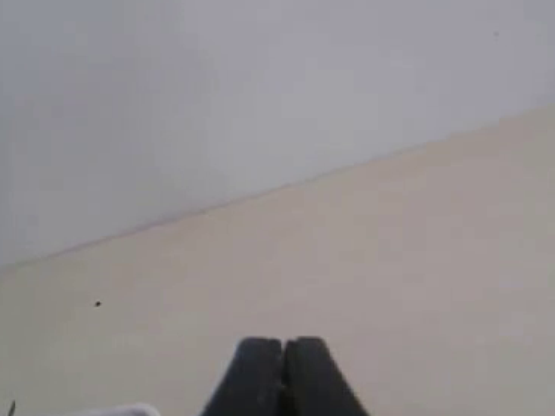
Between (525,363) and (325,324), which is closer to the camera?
(525,363)

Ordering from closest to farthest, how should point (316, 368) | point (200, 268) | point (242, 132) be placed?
1. point (316, 368)
2. point (200, 268)
3. point (242, 132)

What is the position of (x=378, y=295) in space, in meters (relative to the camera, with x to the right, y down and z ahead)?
(0.068, 0.059, 0.503)

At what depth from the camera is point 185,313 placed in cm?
56.7

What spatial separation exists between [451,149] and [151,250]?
27.9cm

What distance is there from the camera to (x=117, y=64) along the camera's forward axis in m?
0.633

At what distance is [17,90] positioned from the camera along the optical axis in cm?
65.0

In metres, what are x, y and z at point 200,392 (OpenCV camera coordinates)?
(-0.050, 0.119, 0.484)

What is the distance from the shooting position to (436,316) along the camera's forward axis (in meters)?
0.466

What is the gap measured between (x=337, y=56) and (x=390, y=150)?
0.333 ft

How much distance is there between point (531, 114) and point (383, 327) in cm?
27.2

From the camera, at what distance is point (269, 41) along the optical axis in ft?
2.021

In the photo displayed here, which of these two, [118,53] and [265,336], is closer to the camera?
[265,336]

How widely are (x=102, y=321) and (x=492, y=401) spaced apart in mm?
325

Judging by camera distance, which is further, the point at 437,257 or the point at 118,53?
the point at 118,53

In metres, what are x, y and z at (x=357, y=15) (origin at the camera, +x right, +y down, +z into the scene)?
(0.065, -0.156, 0.601)

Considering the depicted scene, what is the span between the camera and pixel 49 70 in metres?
0.638

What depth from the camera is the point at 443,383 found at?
0.419 meters

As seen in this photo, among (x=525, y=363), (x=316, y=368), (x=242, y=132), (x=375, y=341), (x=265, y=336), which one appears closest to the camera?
(x=316, y=368)

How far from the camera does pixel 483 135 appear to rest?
63.8cm

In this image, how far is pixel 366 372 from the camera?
44.7 centimetres

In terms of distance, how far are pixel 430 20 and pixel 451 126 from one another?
0.099 meters

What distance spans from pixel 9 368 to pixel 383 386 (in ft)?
1.026
